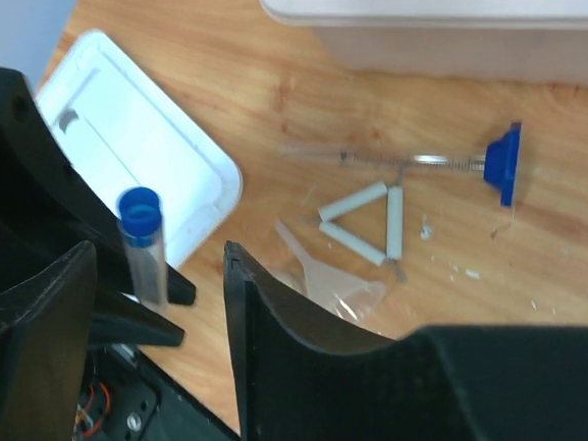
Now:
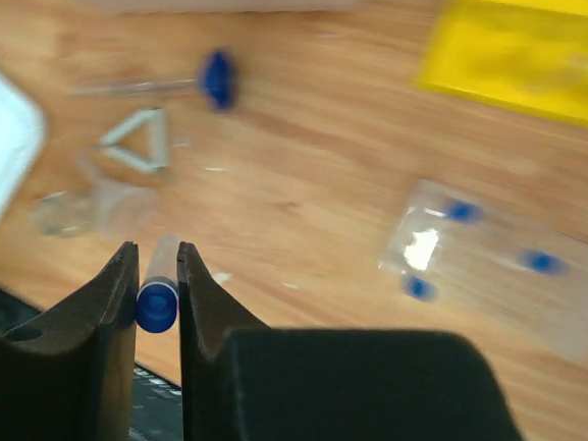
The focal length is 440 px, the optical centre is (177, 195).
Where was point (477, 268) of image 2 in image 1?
out of view
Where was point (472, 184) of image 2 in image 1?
out of view
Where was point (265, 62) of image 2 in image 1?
[567, 148]
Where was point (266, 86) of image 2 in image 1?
[567, 178]
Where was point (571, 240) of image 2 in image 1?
out of view
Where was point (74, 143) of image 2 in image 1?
[275, 209]
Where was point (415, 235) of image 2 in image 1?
out of view
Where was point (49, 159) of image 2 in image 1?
[240, 223]
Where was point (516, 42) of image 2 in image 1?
out of view
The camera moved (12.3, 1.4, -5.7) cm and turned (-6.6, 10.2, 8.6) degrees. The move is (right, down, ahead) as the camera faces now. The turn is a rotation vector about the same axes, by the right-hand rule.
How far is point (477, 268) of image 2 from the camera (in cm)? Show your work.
Same point in image 1: out of view, so can't triangulate
Depth ≈ 33.7 cm
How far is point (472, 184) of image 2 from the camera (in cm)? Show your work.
Same point in image 1: out of view, so can't triangulate
Depth ≈ 33.7 cm
